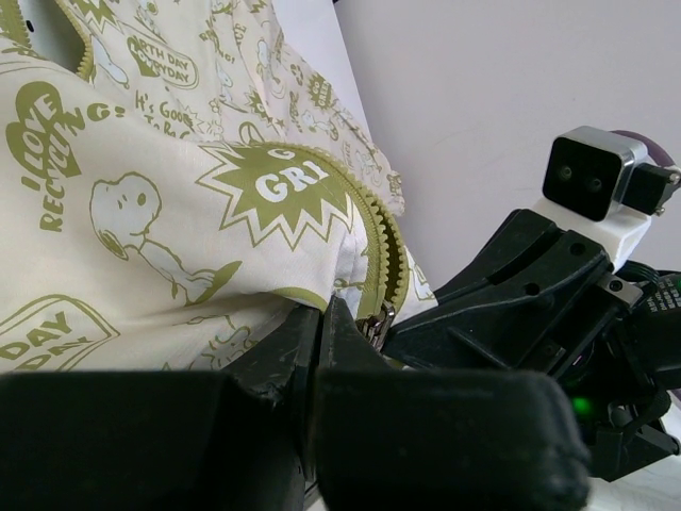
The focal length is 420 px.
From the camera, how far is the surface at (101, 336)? roughly 132 millimetres
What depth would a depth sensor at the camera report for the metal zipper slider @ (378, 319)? roughly 166 millimetres
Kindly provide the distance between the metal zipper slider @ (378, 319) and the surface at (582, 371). roughly 181 millimetres
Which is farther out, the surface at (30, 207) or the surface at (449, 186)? the surface at (449, 186)
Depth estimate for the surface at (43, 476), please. roughly 29 millimetres
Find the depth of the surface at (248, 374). roughly 79 millimetres
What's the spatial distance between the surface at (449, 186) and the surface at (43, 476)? roughly 732 millimetres
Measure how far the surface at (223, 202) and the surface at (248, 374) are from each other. roughly 59 millimetres
